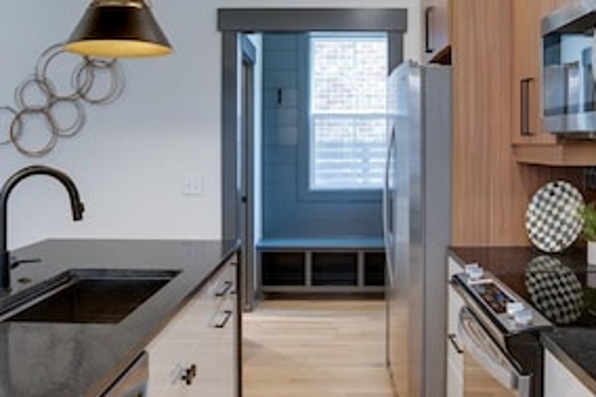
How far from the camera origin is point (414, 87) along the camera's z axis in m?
2.65

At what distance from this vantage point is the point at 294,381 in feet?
11.3

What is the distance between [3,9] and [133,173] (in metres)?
1.30

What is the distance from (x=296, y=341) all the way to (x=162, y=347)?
2.50 m

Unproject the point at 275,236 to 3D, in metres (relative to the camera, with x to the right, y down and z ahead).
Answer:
(-0.17, 0.30, 5.47)

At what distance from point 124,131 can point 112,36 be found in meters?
1.70

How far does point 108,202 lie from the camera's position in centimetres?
400

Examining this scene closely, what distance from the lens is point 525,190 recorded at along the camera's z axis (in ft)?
8.78

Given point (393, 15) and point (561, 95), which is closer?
point (561, 95)

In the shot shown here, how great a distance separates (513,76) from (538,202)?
0.53m

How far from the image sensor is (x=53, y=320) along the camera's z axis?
7.17 ft

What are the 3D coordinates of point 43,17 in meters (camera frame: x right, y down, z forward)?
(-1.57, -1.13, 3.92)

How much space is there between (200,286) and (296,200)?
3.52 meters

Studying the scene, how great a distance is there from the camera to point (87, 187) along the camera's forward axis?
13.1 feet

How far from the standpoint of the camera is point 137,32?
2.34 meters

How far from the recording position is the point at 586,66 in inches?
68.0

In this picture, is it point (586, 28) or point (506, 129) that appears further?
point (506, 129)

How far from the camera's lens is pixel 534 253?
252cm

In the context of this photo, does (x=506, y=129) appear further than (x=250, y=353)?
No

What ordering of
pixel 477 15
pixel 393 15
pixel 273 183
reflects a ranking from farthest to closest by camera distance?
pixel 273 183, pixel 393 15, pixel 477 15

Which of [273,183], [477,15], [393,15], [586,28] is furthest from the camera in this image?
[273,183]

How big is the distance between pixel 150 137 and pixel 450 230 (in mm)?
2083

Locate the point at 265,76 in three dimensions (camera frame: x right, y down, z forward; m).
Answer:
(-0.27, -1.08, 5.44)
